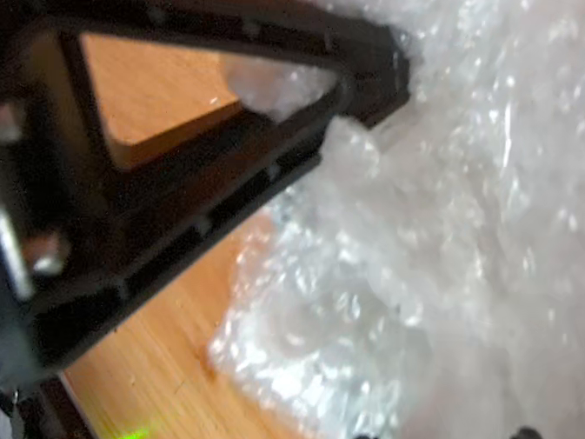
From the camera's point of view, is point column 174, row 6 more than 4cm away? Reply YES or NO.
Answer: YES
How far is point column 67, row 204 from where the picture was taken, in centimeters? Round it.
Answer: Maybe 11cm.
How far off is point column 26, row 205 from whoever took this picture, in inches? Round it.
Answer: It's 4in away.
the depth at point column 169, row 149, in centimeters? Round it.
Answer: 13cm, roughly.
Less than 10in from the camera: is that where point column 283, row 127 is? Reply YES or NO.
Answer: YES
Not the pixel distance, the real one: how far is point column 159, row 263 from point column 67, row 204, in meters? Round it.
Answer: Looks like 0.02m.
